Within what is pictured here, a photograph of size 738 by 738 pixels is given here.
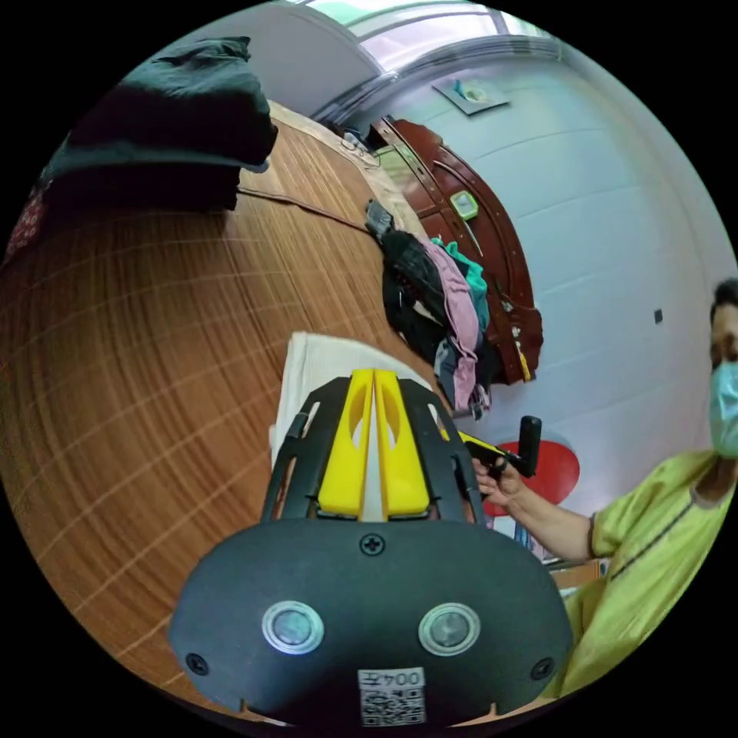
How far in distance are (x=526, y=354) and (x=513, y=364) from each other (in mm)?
159

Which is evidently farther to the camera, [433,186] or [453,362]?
[433,186]

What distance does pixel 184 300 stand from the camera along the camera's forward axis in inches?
7.40

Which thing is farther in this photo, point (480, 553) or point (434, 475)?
point (434, 475)

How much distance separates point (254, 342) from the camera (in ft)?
0.856

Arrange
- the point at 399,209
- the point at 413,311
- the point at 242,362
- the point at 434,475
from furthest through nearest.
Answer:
the point at 399,209 > the point at 413,311 > the point at 242,362 > the point at 434,475

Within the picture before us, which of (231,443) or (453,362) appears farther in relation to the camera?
(453,362)

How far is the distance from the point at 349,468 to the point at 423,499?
0.027 metres

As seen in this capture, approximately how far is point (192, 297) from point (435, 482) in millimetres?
303

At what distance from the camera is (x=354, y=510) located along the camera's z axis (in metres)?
0.061

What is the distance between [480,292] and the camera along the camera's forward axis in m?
1.131

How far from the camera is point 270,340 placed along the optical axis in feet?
0.925

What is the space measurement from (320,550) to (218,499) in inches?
8.32

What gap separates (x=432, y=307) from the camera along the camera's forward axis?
732 millimetres

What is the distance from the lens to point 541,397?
1525mm

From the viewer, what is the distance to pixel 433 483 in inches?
2.63

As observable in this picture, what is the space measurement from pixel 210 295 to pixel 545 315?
6.186 ft

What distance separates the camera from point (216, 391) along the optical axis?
0.205 meters

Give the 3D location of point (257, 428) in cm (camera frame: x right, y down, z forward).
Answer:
(-13.9, 6.1, 23.5)

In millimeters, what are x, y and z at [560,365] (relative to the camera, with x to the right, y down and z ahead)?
(1509, -93, 1354)

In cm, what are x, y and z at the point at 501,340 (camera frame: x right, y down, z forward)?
(88.7, -25.5, 133.3)

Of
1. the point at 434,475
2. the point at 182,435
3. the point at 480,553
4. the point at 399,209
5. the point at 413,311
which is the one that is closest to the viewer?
the point at 480,553

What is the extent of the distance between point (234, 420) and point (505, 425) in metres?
2.162
